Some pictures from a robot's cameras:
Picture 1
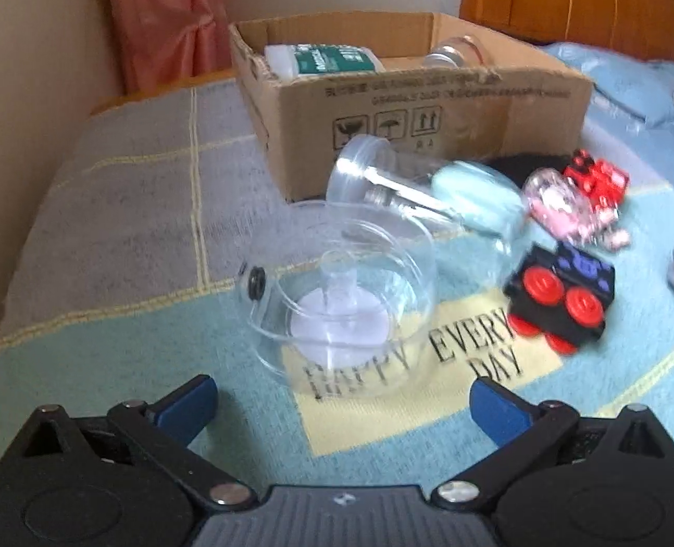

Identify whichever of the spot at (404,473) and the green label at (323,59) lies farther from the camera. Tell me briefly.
It would be the green label at (323,59).
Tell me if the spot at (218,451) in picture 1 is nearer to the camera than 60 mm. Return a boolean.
False
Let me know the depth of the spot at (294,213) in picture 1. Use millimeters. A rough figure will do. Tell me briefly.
That's 222 mm.
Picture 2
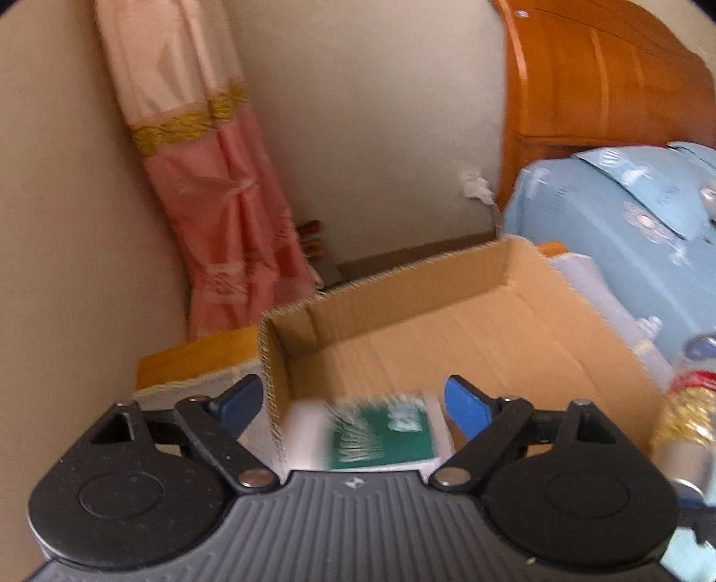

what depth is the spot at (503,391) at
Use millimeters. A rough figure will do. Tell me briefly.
About 246 mm.
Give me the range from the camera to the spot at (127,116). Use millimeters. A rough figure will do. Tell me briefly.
The depth is 397 mm.
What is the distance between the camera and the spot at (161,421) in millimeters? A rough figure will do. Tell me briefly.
Roughly 82 mm from the viewpoint.
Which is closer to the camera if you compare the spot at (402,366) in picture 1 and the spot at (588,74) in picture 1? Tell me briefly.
Looks like the spot at (402,366) in picture 1.
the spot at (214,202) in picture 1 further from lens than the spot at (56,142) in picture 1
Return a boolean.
False
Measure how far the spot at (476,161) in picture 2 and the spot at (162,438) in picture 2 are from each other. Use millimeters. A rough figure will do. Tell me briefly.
Close to 1128 mm.
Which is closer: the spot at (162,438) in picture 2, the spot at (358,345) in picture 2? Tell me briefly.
The spot at (162,438) in picture 2 is in front.
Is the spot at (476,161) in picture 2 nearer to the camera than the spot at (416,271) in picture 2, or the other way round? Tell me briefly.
The spot at (416,271) in picture 2 sits closer.
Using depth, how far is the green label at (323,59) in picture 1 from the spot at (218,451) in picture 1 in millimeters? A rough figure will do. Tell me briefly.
It comes to 249 mm.
